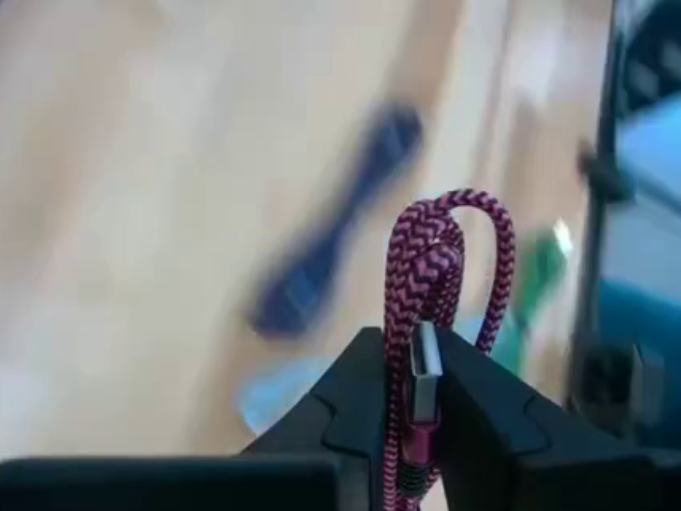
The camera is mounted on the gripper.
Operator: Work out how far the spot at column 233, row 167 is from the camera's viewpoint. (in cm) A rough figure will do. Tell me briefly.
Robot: 29 cm or so.
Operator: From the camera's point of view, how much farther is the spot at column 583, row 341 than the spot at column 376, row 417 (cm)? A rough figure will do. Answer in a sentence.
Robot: The spot at column 583, row 341 sits 28 cm further back.
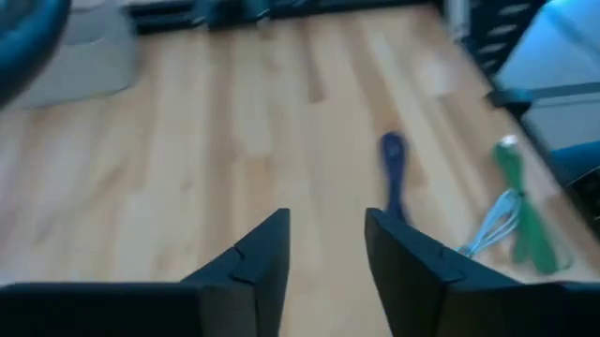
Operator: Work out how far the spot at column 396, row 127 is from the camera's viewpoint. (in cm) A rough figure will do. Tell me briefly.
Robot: 40 cm or so.
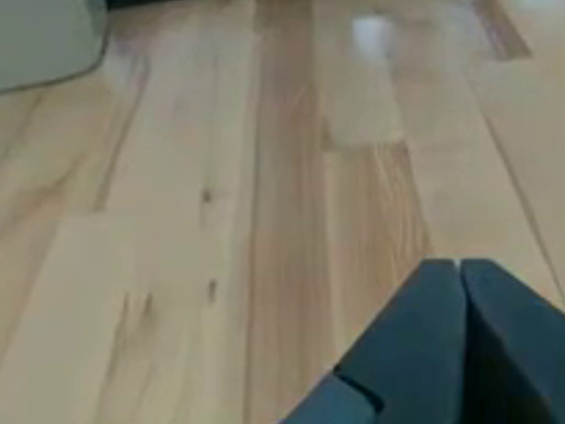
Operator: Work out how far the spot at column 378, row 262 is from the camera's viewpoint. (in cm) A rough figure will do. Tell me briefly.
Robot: 38 cm or so.
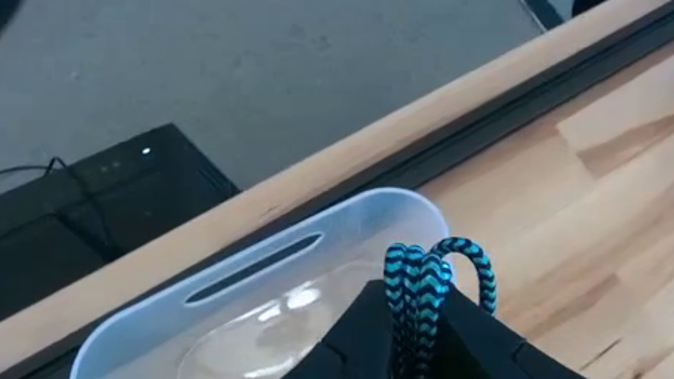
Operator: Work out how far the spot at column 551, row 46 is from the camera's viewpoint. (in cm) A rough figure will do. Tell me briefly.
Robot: 28 cm or so.
